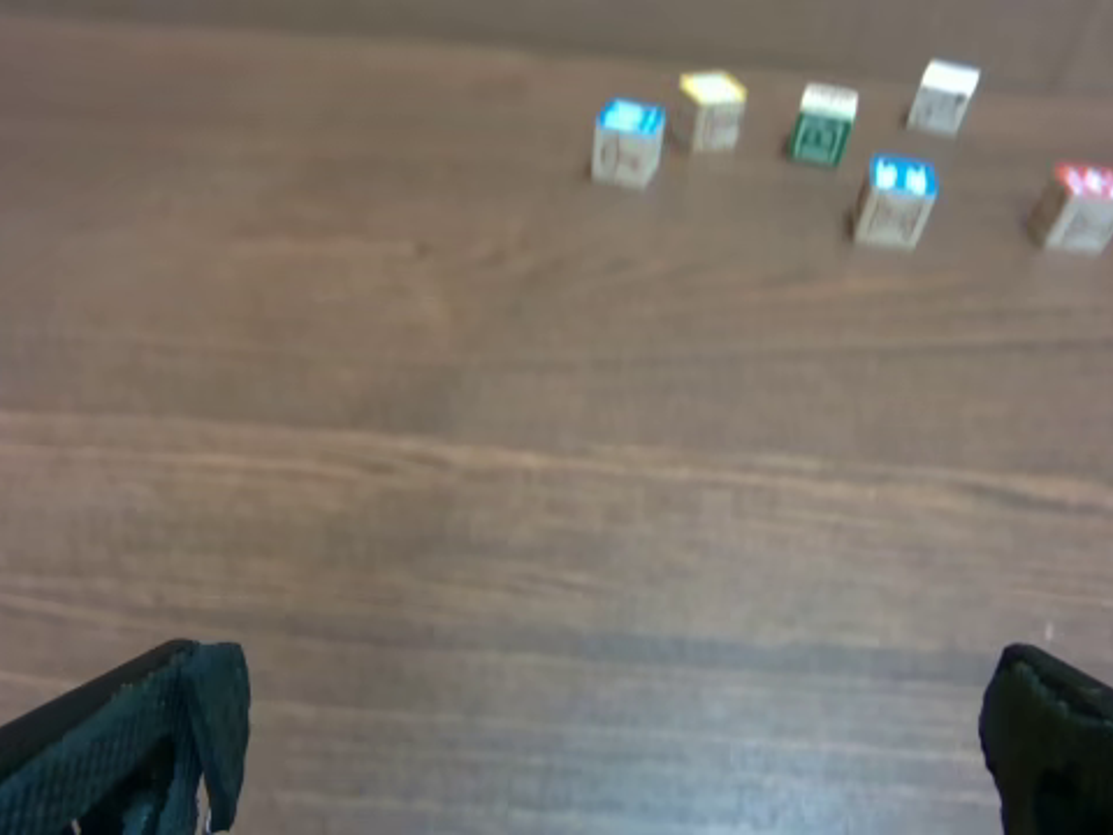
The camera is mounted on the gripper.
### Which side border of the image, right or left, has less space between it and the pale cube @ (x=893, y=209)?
right

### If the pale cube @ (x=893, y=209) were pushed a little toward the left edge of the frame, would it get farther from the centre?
no

